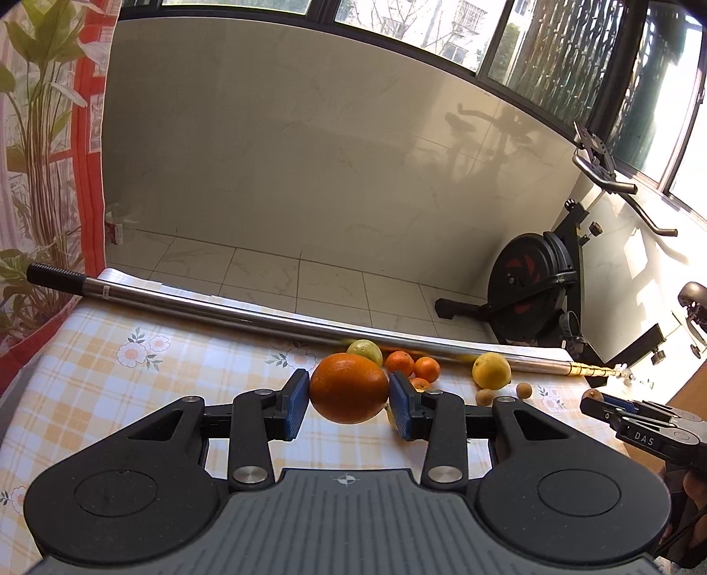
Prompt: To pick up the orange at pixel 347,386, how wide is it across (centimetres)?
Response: 3.0 cm wide.

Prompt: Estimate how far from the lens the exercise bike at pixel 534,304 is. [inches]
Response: Roughly 44.1 in from the viewpoint.

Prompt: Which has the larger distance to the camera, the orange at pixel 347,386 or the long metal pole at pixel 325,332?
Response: The long metal pole sits farther back.

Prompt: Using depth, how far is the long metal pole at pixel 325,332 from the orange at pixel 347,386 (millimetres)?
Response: Looks like 298 mm.

